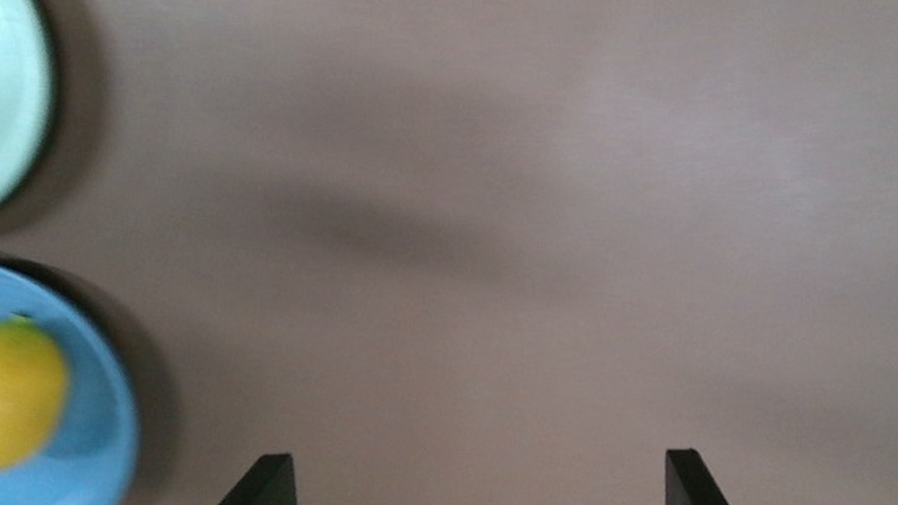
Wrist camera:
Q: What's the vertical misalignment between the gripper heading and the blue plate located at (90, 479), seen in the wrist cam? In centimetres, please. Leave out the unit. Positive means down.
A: 12.0
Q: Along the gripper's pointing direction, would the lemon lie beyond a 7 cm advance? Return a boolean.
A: True
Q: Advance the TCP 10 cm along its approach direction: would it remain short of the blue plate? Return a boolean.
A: True
